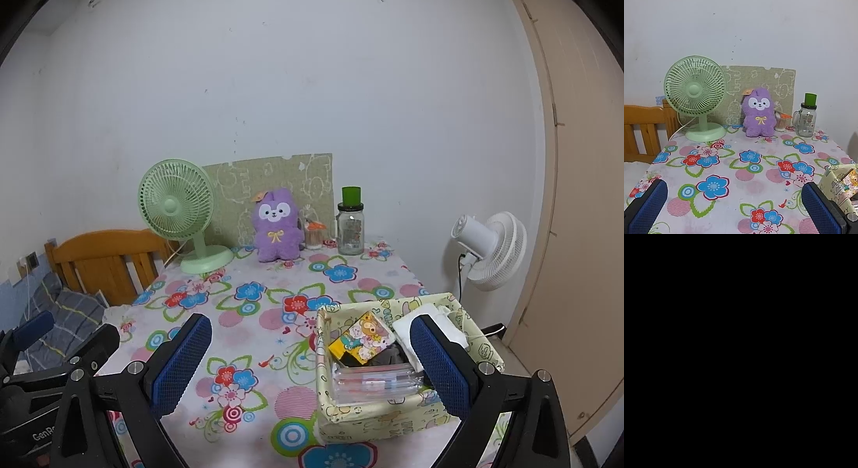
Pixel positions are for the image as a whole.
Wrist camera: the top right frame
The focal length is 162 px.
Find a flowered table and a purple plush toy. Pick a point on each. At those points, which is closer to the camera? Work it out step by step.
Flowered table: pixel (729, 161), depth: about 50.2 cm
Purple plush toy: pixel (759, 113), depth: about 64.9 cm
Comparison: 50.2 < 64.9
Closer to the camera: flowered table
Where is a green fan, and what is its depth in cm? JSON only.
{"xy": [696, 94], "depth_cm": 50.6}
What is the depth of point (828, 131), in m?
0.807
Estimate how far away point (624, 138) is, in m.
0.787
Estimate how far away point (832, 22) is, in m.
0.564
